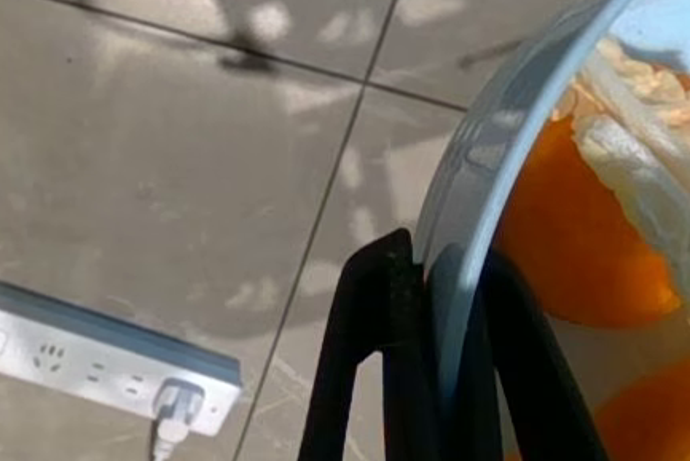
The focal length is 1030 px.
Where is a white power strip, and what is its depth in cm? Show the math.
Position in the image: (31, 337)
Edge pixels: (79, 396), (103, 315)
Size in pixels = √((103 - 79)² + (396 - 315)²) = 84 px
Real size ≈ 6.2 cm
Depth = focal length · real size / size in pixels = 1030 · 6.2 / 84 = 76.0 cm
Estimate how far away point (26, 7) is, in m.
0.634
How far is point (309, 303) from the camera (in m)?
0.779
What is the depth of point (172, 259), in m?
0.747
